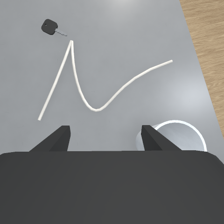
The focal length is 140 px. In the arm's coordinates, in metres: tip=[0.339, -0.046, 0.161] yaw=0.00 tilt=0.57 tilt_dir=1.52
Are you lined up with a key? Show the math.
Key: pixel (51, 27)
Where the gripper would land: (103, 127)
Gap right in the image ~ -0.099 m
Gap up in the image ~ 0.191 m
Image right, in the arm's axes = (cos(yaw), sin(yaw)) = (cos(0.00), sin(0.00)) = (1.000, 0.000)
Image up, in the arm's axes = (-sin(yaw), cos(yaw)) = (0.000, 1.000)
Move = gap right * image right + gap up * image up = -0.099 * (1.000, 0.000) + 0.191 * (0.000, 1.000) = (-0.099, 0.191) m
Goal = tip + move = (0.339, -0.046) + (-0.099, 0.191) = (0.240, 0.145) m
Distance to move = sqrt((-0.099)**2 + 0.191**2) = 0.215 m
Lined up (within 0.02 m)? 0.215 >= 0.02, so no
